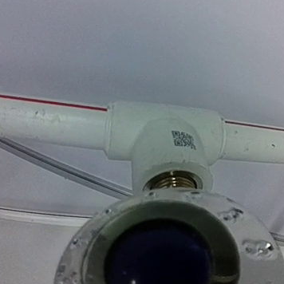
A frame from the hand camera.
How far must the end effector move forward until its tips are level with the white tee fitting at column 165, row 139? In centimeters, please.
Ignoring sideways offset, the white tee fitting at column 165, row 139 is ahead of the fingertips along the tool axis by 5.6 cm.

